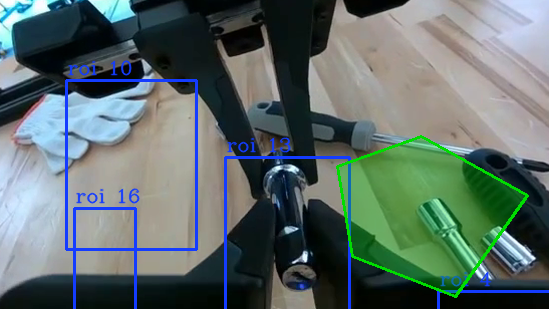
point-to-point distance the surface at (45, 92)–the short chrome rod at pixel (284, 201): 0.467 meters
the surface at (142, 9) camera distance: 0.133 meters
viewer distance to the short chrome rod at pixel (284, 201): 0.102 meters
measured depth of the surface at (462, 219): 0.191 meters
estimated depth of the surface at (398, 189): 0.214 meters
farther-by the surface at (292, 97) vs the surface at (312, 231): 0.046 meters
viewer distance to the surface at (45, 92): 0.430 meters
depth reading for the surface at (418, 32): 0.312 meters
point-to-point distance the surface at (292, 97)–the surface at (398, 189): 0.117 meters
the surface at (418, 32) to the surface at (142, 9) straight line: 0.267 meters
